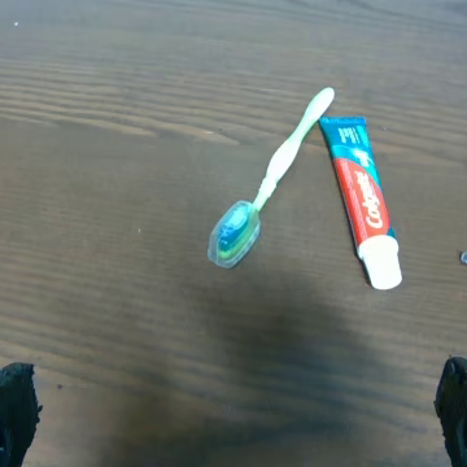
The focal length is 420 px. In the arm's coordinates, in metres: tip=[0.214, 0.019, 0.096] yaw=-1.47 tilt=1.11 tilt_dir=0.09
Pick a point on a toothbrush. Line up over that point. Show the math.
Toothbrush: at (235, 232)
Going straight down, the gripper lands at: (215, 466)
Error right in the image ≈ 0.006 m
Error up in the image ≈ 0.113 m
Image right, in the arm's axes = (cos(yaw), sin(yaw)) = (cos(-1.47), sin(-1.47)) = (0.101, -0.995)
Image up, in the arm's axes = (-sin(yaw), cos(yaw)) = (0.995, 0.101)
Move = error right · image right + error up · image up = 0.006 · (0.101, -0.995) + 0.113 · (0.995, 0.101) = (0.113, 0.005) m
New position = tip + move = (0.214, 0.019) + (0.113, 0.005) = (0.327, 0.024) m
Length of the move = √(0.113² + 0.005²) = 0.113 m
Lined up before moving (within 0.02 m)? 0.113 ≥ 0.02, so no
